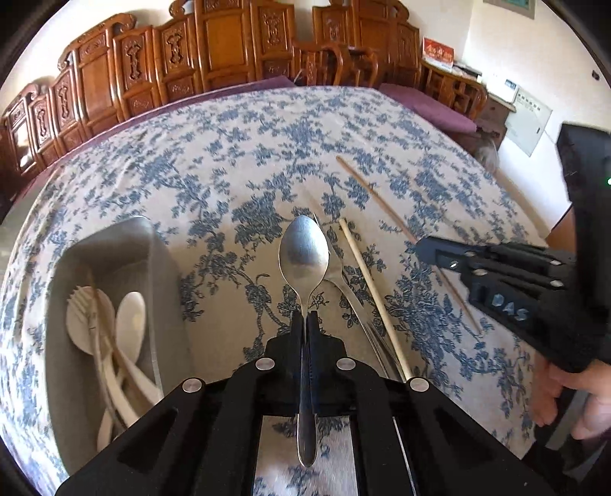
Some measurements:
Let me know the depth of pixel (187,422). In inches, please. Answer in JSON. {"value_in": 1.9}
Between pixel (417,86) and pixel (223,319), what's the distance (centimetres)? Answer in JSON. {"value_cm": 162.4}
